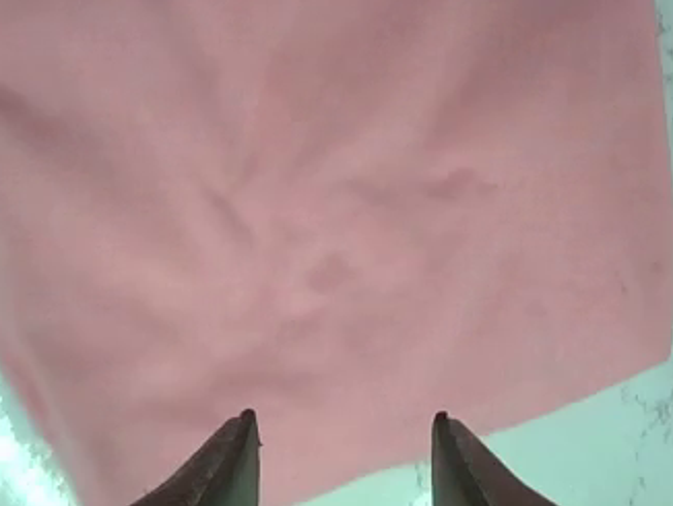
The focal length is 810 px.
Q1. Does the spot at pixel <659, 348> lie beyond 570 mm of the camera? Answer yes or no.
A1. no

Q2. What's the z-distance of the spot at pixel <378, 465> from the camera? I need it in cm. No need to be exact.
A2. 27 cm

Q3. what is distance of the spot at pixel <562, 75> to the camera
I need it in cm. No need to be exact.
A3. 25 cm

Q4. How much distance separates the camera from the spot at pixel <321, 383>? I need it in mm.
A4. 259 mm

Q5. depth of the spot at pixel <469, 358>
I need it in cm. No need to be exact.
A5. 27 cm

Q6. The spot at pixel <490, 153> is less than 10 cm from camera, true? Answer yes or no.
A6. no

